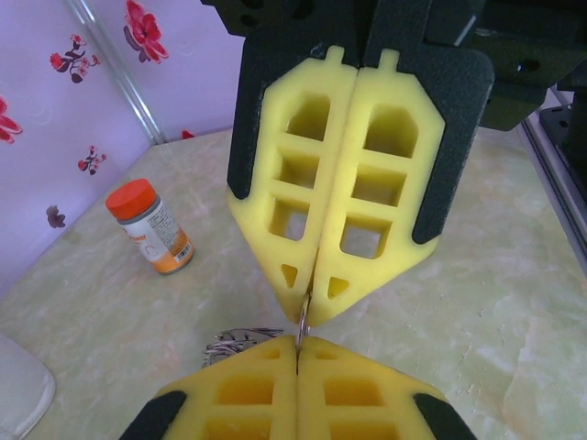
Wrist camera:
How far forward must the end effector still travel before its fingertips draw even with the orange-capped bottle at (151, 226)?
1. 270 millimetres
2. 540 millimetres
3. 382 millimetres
1. 270 millimetres
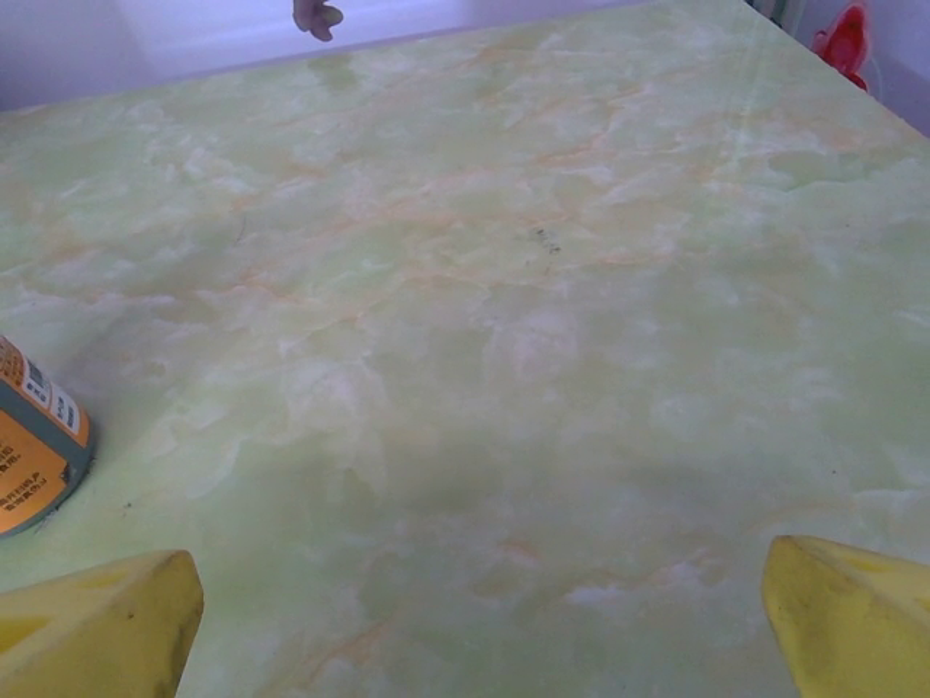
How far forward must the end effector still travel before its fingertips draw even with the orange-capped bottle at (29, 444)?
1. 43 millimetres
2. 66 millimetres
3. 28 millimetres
2. 66 millimetres
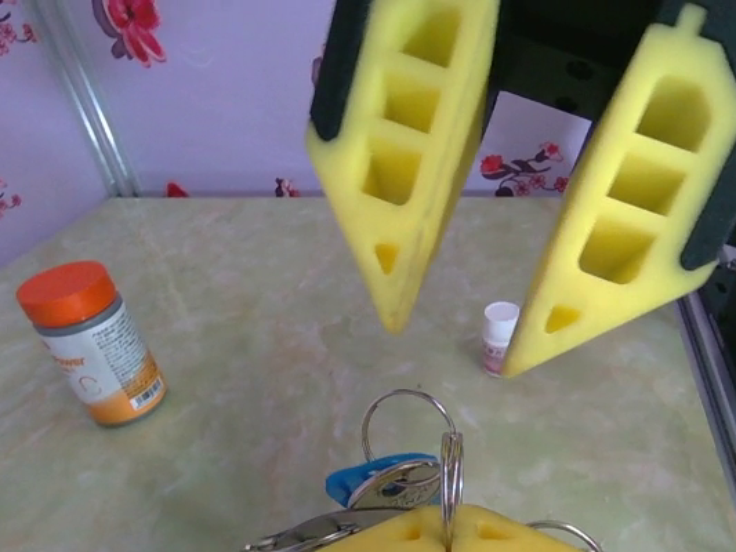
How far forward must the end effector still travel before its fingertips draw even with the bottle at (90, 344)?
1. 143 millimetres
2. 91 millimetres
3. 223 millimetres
3. 223 millimetres
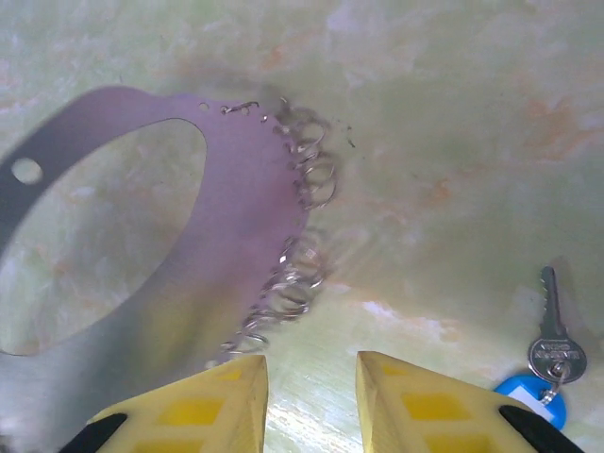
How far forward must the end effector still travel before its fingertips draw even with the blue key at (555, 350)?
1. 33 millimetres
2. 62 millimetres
1. 33 millimetres
